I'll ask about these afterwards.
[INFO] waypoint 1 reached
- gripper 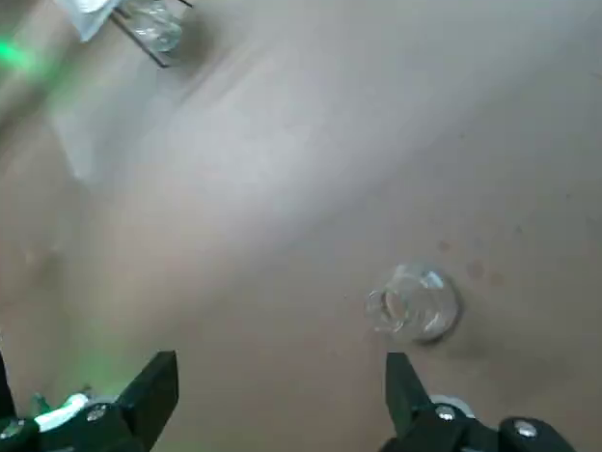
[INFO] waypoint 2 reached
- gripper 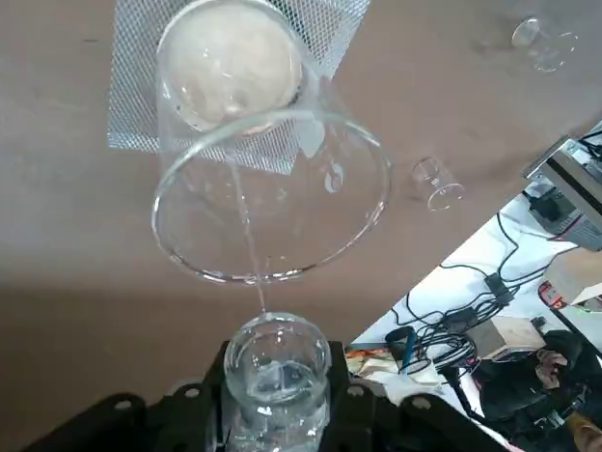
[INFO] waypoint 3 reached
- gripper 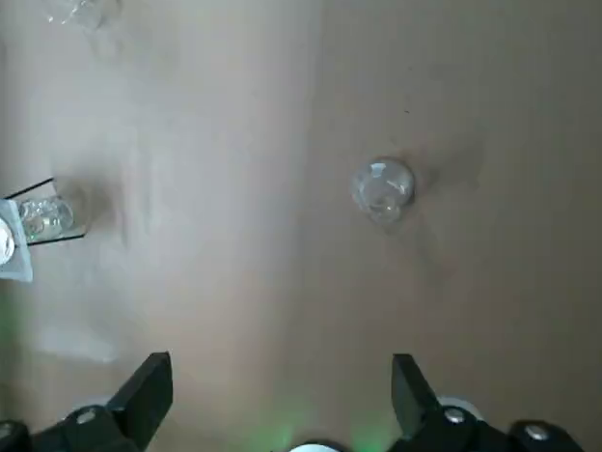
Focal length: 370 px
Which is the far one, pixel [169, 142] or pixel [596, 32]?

Pixel [169, 142].

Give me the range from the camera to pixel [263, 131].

22.6 inches.

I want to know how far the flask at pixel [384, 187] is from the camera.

22.3 inches.

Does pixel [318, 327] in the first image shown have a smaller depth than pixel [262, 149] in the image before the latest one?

No.

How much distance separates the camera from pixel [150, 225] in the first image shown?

23.9 inches.

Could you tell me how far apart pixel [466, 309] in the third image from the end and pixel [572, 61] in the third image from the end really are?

11.1 inches.

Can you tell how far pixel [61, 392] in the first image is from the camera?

25.4 inches.

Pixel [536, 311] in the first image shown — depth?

14.6 inches.

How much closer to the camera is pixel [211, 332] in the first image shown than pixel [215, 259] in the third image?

4.6 inches.

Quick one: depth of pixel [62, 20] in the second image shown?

11.4 inches.

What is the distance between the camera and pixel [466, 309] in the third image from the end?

15.6 inches.

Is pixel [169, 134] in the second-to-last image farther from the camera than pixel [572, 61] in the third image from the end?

No.

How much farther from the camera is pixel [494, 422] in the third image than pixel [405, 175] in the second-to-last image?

4.5 inches.

